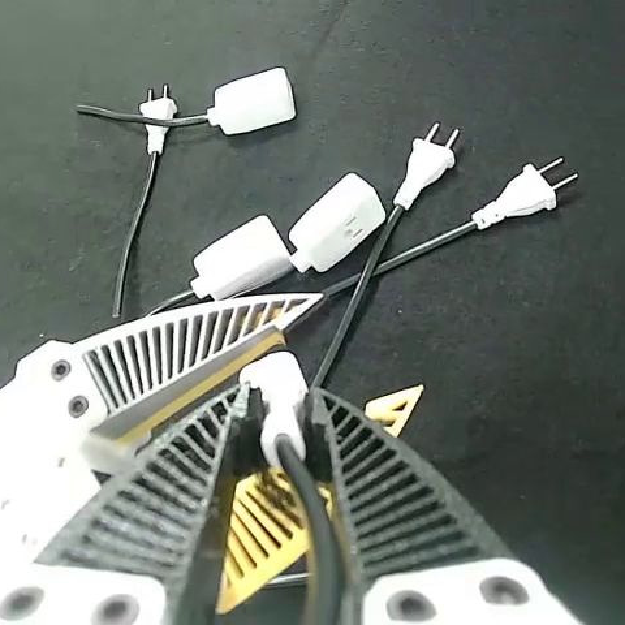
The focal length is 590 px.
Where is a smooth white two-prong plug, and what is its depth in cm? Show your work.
Position in the image: (430, 159)
Edges: (408, 161), (442, 172)
Size in pixels = √((442 − 408)² + (172 − 161)²) = 36 px
Actual size ≈ 1.8 cm
Distance from the camera = focal length × actual size / size in pixels = 590 × 1.8 / 36 = 29.5 cm
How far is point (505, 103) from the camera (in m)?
0.314
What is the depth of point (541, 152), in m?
0.297
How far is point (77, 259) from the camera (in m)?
0.366
